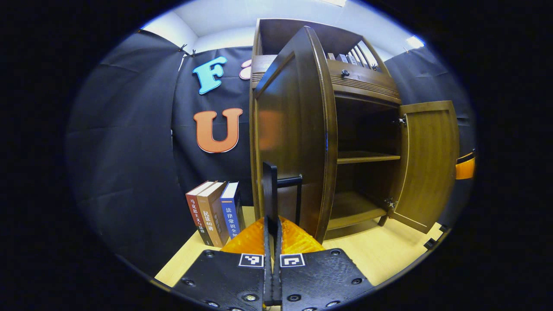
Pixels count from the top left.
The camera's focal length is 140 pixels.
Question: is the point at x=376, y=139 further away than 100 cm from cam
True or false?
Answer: False.

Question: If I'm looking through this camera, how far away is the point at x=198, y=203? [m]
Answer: Around 0.347 m.

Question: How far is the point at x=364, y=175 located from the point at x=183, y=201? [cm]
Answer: Around 111.9 cm.

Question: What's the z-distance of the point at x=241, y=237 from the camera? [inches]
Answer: Around 3.5 in.

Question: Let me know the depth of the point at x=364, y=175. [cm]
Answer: Around 63.7 cm.

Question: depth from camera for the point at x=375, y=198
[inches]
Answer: Around 20.4 in.

